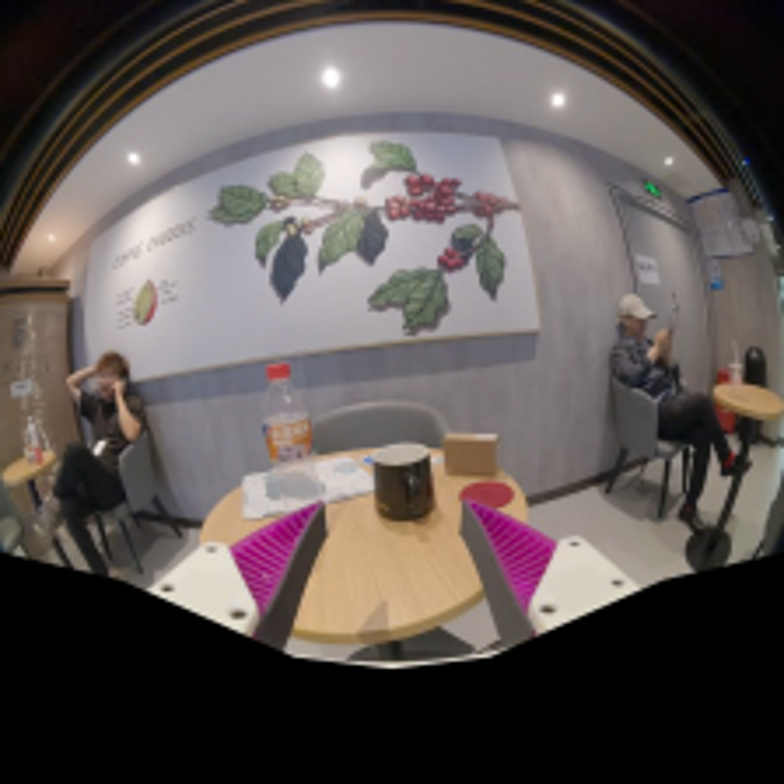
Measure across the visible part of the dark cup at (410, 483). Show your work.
Actual span ≈ 8.2 cm
Endpoints: (376, 483), (432, 483)
Span in the image = 432 - 376 = 56 px
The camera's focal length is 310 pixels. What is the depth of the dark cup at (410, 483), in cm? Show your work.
Distance from the camera = focal length · actual span / span in the image = 310 · 8.2 / 56 = 45.4 cm
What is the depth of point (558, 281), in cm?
145.6
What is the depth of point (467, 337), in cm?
145.8
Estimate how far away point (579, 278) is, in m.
1.461
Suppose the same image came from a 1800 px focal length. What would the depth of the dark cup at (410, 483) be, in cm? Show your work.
Distance from the camera = focal length · actual span / span in the image = 1800 · 8.2 / 56 = 263.6 cm
